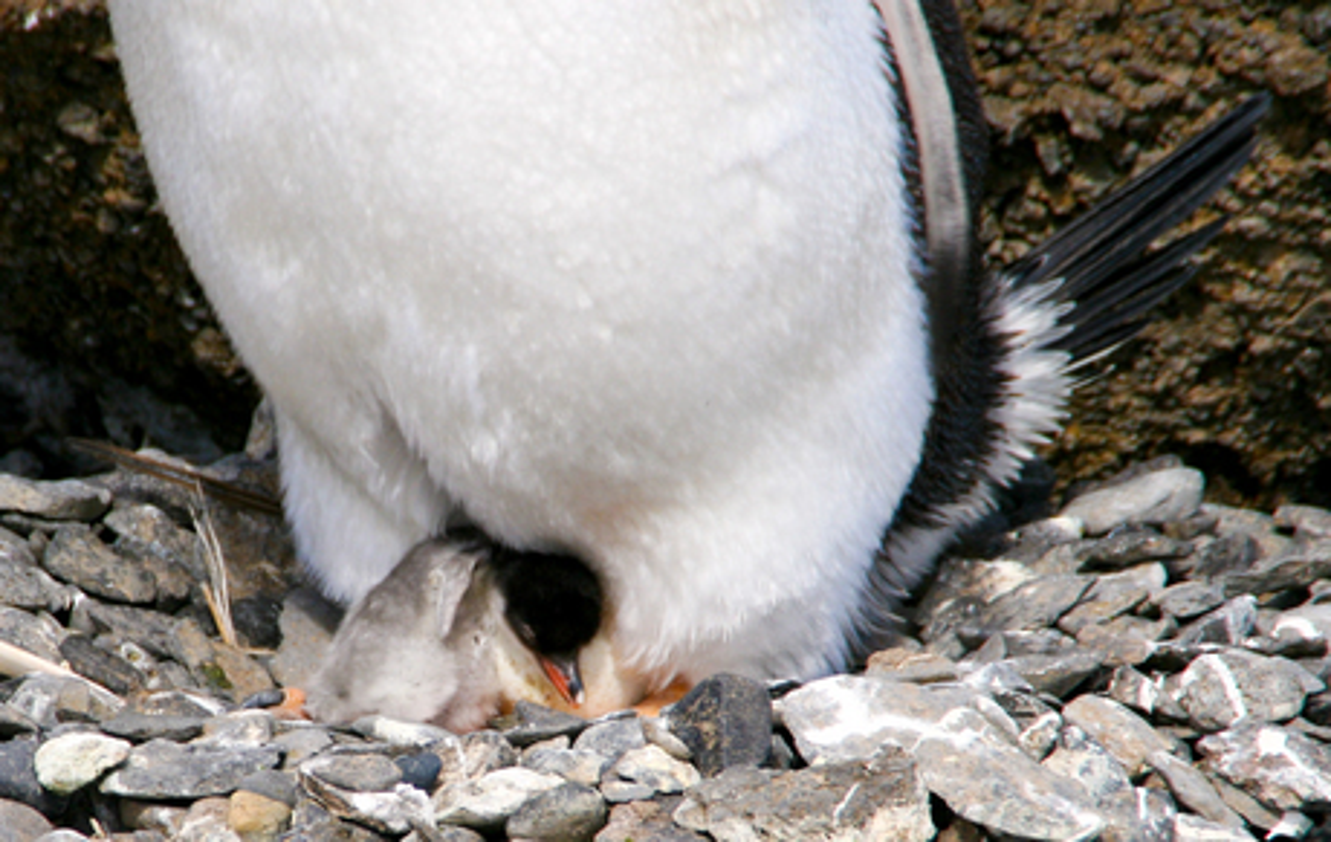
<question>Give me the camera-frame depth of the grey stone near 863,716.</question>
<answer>80.4 centimetres.</answer>
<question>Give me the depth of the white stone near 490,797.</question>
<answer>75.1 centimetres.</answer>
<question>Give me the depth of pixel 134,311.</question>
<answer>129.9 centimetres.</answer>
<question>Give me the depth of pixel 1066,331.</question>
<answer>107.3 centimetres.</answer>
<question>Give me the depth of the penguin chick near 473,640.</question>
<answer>92.0 centimetres.</answer>
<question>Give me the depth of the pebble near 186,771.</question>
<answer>77.1 centimetres.</answer>
